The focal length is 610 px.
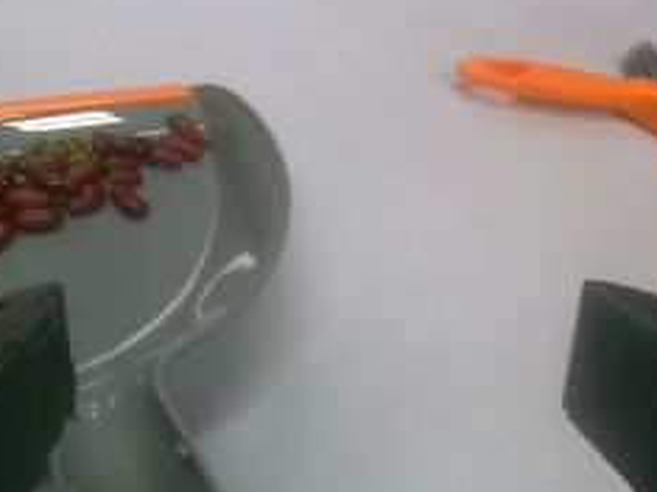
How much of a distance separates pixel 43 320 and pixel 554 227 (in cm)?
23.1

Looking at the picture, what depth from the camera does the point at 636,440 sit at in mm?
83

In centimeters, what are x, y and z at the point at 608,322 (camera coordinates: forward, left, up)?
(8.8, -3.8, -1.1)

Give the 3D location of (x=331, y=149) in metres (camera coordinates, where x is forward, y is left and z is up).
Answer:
(0.266, 0.000, 0.041)

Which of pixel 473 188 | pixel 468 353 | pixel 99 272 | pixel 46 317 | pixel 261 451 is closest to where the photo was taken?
pixel 46 317

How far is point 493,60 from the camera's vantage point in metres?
0.331

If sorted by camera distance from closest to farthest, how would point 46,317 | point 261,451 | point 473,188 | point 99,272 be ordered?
point 46,317, point 261,451, point 99,272, point 473,188

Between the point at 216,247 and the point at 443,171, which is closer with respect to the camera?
the point at 216,247

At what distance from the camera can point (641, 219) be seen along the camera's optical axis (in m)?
0.290

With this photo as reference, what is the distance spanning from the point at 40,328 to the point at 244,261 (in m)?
0.121

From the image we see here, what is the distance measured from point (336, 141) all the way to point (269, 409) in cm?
13.8

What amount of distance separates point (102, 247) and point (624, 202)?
0.771 ft

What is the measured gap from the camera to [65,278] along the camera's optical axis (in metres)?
0.181

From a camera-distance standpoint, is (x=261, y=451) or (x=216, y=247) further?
(x=216, y=247)

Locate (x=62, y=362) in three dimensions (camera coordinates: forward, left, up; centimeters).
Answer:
(8.6, 4.0, -1.7)

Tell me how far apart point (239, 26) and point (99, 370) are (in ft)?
0.711

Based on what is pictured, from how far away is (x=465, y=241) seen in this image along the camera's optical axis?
0.247 metres

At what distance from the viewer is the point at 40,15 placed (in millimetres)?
280

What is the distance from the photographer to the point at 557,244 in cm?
26.2

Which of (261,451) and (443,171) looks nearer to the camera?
(261,451)

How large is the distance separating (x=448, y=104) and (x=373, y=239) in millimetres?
117

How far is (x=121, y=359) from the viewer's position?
0.167 m

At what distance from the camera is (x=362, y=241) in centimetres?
23.1
